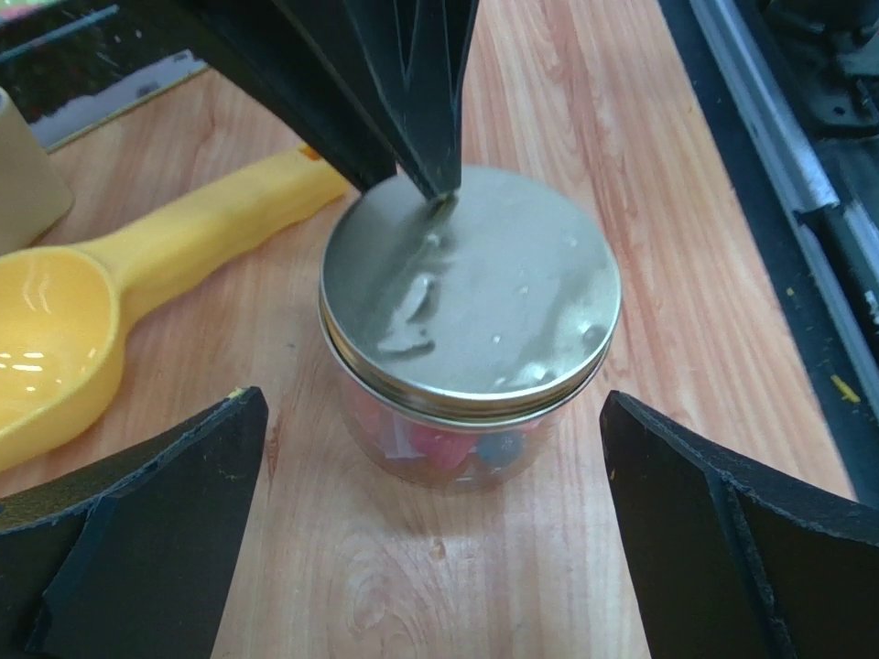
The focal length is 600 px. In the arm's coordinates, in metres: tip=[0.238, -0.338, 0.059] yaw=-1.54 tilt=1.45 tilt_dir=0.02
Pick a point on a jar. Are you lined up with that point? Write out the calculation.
Jar: at (430, 401)
Spot straight below the gripper: (433, 411)
Offset right in the picture ≈ -0.001 m
Offset up in the picture ≈ -0.001 m
Picture right, in the arm's axes = (cos(yaw), sin(yaw)) = (cos(-1.54), sin(-1.54)) = (0.031, -1.000)
Picture up, in the arm's axes = (-sin(yaw), cos(yaw)) = (1.000, 0.031)
Move = offset right * picture right + offset up * picture up = -0.001 * (0.031, -1.000) + (-0.001) * (1.000, 0.031) = (-0.001, 0.001) m
Goal = tip + move = (0.238, -0.338) + (-0.001, 0.001) = (0.237, -0.337) m
Length of the move = sqrt((-0.001)^2 + 0.001^2) = 0.001 m
Lined up (within 0.02 m)? 0.001 < 0.02, so yes
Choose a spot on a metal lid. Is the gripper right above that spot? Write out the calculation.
Metal lid: at (471, 288)
Spot straight below the gripper: (433, 411)
Offset right in the picture ≈ 0.009 m
Offset up in the picture ≈ 0.030 m
Picture right, in the arm's axes = (cos(yaw), sin(yaw)) = (cos(-1.54), sin(-1.54)) = (0.031, -1.000)
Picture up, in the arm's axes = (-sin(yaw), cos(yaw)) = (1.000, 0.031)
Move = offset right * picture right + offset up * picture up = 0.009 * (0.031, -1.000) + 0.030 * (1.000, 0.031) = (0.030, -0.008) m
Goal = tip + move = (0.238, -0.338) + (0.030, -0.008) = (0.268, -0.346) m
Length of the move = sqrt(0.030^2 + (-0.008)^2) = 0.031 m
Lined up (within 0.02 m)? 0.031 >= 0.02, so no
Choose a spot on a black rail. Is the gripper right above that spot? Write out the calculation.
Black rail: at (874, 343)
Spot straight below the gripper: (433, 411)
Offset right in the picture ≈ 0.184 m
Offset up in the picture ≈ 0.065 m
Picture right, in the arm's axes = (cos(yaw), sin(yaw)) = (cos(-1.54), sin(-1.54)) = (0.031, -1.000)
Picture up, in the arm's axes = (-sin(yaw), cos(yaw)) = (1.000, 0.031)
Move = offset right * picture right + offset up * picture up = 0.184 * (0.031, -1.000) + 0.065 * (1.000, 0.031) = (0.071, -0.182) m
Goal = tip + move = (0.238, -0.338) + (0.071, -0.182) = (0.309, -0.520) m
Length of the move = sqrt(0.071^2 + (-0.182)^2) = 0.195 m
Lined up (within 0.02 m)? 0.195 >= 0.02, so no
